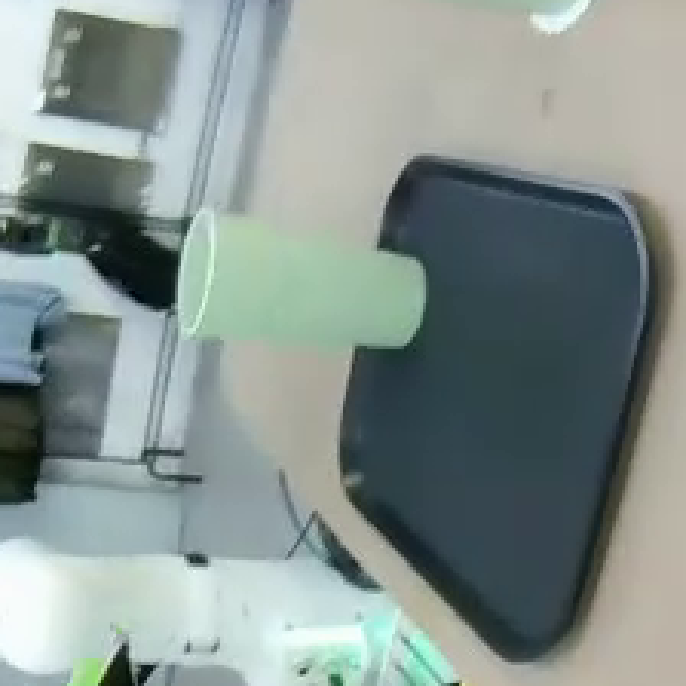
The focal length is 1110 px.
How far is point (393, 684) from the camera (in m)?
1.055
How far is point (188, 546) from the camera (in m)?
4.432
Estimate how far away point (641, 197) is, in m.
0.558
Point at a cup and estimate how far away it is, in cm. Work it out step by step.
Position in the image: (255, 280)
Edge pixels: (178, 268), (418, 319)
Size in pixels = √((418 - 178)² + (319 - 268)²) = 245 px
Actual size ≈ 17.0 cm
Depth = focal length × actual size / size in pixels = 1110 × 17.0 / 245 = 77.0 cm
